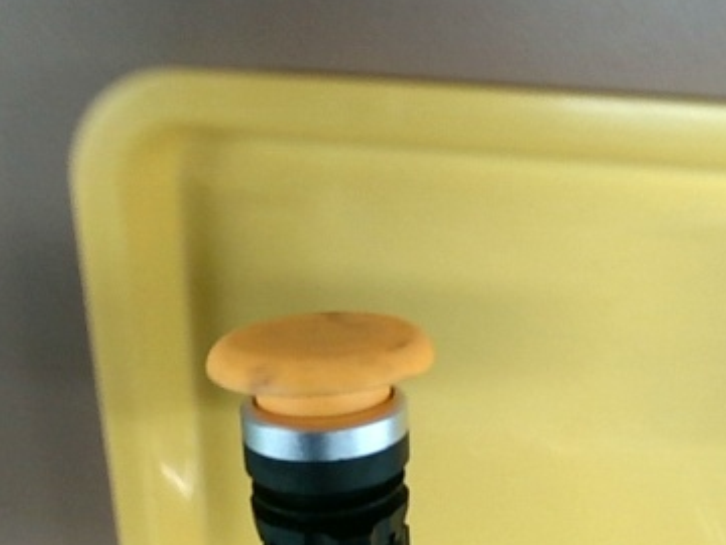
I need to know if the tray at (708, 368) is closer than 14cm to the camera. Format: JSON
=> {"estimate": false}
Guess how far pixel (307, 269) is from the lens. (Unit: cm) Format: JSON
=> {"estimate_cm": 27.3}
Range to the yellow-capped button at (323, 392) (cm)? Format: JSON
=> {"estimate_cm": 12.5}
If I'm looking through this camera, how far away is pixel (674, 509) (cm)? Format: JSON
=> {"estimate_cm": 29.2}
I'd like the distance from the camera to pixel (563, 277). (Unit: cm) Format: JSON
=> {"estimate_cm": 26.4}
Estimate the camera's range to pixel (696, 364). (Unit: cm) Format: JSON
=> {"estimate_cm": 27.0}
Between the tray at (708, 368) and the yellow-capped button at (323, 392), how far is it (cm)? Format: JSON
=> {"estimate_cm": 19.4}
